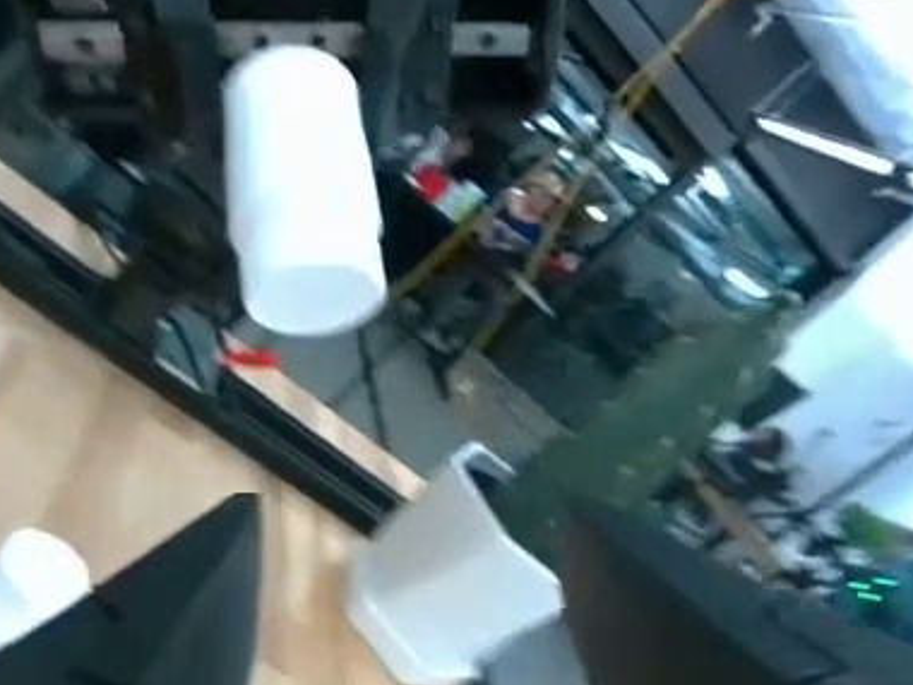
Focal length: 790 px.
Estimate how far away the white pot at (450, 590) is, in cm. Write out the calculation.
Physical size ≈ 12.0 cm
Opposite edges: (402, 508), (505, 643)
Size in pixels = sqrt((505 - 402)^2 + (643 - 508)^2) = 170 px
Depth = focal length * physical size / size in pixels = 790 * 12.0 / 170 = 55.8 cm
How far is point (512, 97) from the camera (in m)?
0.297
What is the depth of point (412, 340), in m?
4.332
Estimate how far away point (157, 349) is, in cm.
60.3
